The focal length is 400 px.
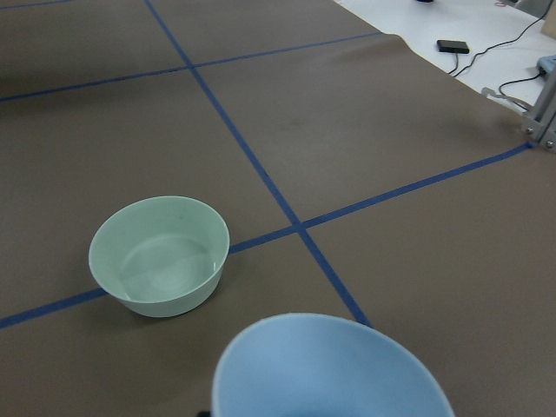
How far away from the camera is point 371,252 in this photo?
406mm

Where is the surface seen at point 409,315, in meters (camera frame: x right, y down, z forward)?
(0.117, 0.097, 0.358)

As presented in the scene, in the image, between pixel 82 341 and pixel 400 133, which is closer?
pixel 82 341

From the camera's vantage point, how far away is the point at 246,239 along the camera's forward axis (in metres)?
0.42

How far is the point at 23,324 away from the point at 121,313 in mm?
82

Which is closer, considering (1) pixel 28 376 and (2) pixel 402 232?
(1) pixel 28 376

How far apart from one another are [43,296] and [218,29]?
61.0cm

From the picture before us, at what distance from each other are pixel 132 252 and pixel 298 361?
252 mm

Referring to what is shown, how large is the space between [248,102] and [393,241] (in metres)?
0.31

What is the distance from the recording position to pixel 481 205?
45.6cm

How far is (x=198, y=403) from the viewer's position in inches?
11.93

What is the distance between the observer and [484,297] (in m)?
0.37

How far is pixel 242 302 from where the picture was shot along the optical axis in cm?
36.4

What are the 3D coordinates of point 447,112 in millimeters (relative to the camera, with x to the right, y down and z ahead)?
(250, -139, 590)

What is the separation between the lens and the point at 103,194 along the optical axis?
18.05 inches

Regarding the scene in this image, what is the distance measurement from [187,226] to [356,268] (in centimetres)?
17.5

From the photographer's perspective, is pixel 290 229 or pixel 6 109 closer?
pixel 290 229

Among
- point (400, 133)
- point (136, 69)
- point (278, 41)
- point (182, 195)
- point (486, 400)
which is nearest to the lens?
point (486, 400)

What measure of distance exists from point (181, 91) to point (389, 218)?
37.8cm

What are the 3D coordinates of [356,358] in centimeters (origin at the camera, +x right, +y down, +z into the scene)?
(3.7, 7.2, 19.1)

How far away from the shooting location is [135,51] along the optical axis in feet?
2.34

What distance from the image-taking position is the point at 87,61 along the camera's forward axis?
685mm

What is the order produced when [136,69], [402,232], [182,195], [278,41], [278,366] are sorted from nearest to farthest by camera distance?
[278,366]
[402,232]
[182,195]
[136,69]
[278,41]
